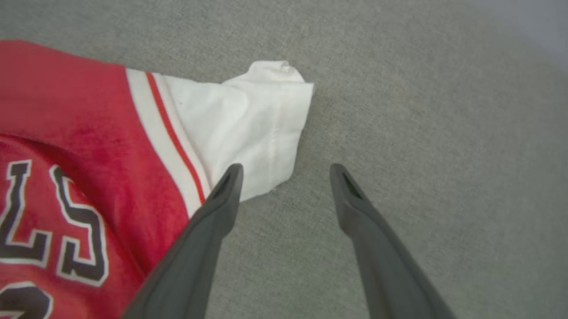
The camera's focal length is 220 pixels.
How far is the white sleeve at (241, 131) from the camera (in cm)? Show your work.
Physical span ~ 6.7 cm
Edges: (189, 140), (305, 122)
Span in pixels = sqrt((305 - 189)**2 + (140 - 122)**2) = 117 px
Distance = focal length * physical span / span in pixels = 220 * 6.7 / 117 = 12.6 cm
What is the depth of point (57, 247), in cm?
11.0
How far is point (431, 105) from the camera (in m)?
0.17
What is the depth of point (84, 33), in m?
0.14
